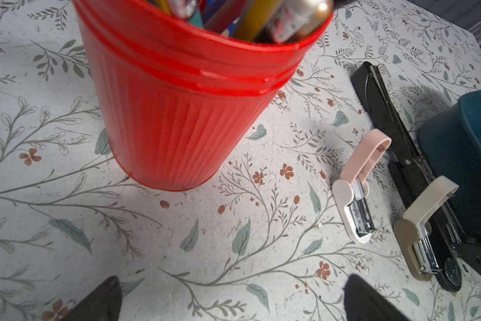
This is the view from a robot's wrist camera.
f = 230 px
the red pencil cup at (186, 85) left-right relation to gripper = left
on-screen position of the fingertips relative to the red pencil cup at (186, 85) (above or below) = below
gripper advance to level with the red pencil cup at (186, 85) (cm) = 1.4
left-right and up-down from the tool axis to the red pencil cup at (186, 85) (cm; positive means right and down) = [-1.4, -7.5]
